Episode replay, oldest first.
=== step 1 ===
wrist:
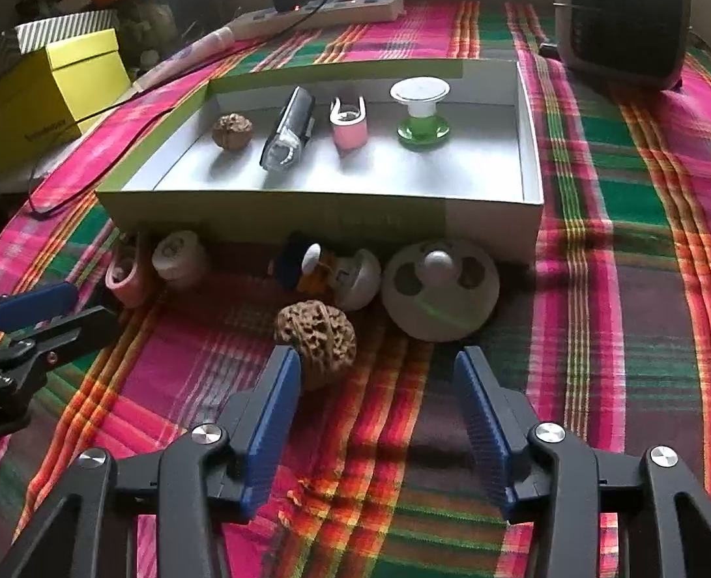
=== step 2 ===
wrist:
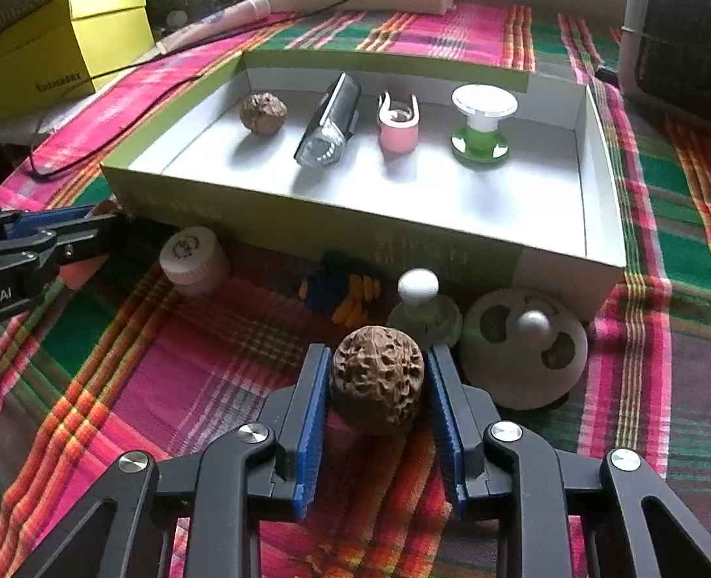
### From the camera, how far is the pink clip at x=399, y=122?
Depth: 20.8 centimeters.

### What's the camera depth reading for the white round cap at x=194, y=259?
About 15.4 centimeters.

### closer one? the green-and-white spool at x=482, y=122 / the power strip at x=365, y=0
I'd say the green-and-white spool.

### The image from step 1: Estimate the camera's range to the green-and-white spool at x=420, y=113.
Roughly 21.4 centimeters from the viewpoint.

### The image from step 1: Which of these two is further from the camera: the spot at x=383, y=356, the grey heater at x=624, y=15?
I'd go with the grey heater at x=624, y=15.

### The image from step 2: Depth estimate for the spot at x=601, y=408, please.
12.0 centimeters from the camera.

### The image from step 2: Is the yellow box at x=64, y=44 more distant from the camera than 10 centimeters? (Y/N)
Y

